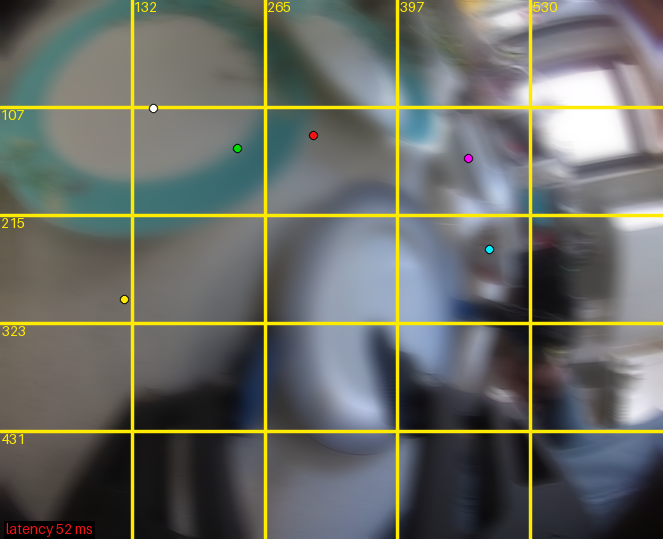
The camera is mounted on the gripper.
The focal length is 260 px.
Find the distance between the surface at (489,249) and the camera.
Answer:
Around 0.283 m.
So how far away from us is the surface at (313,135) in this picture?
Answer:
Its depth is about 0.154 m.
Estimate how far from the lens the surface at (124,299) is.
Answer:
It's roughly 0.079 m from the lens.
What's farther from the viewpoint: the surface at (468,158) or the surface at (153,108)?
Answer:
It's the surface at (468,158).
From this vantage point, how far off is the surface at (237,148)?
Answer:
The depth is 0.111 m.
